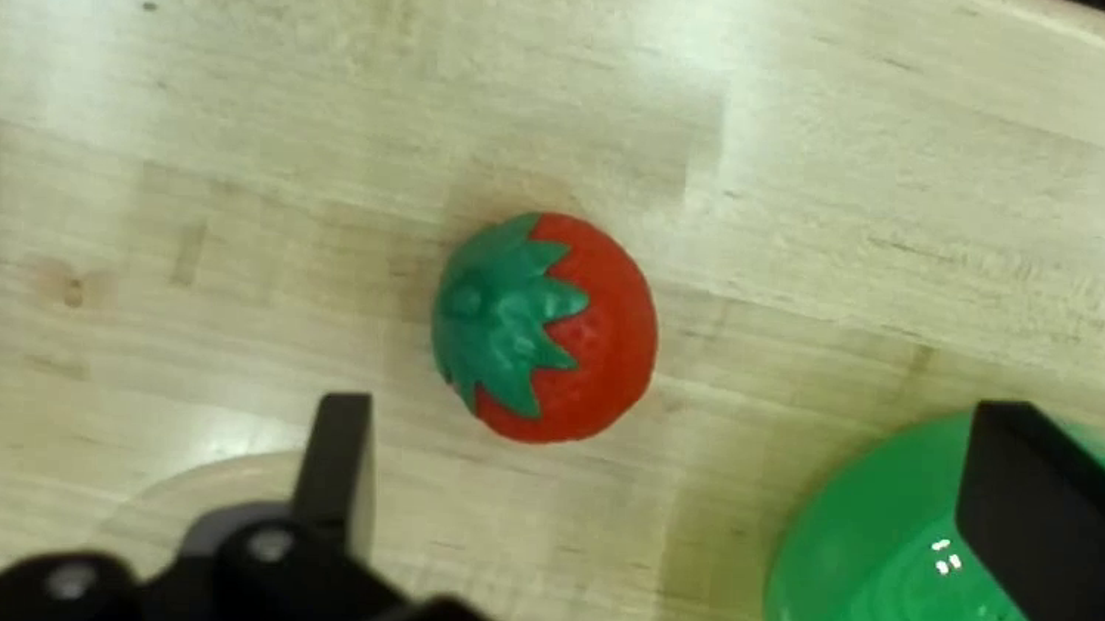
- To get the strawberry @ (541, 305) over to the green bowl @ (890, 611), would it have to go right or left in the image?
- right
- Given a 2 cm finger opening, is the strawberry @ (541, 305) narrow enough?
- no
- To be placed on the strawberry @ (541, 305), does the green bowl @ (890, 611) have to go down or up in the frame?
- up
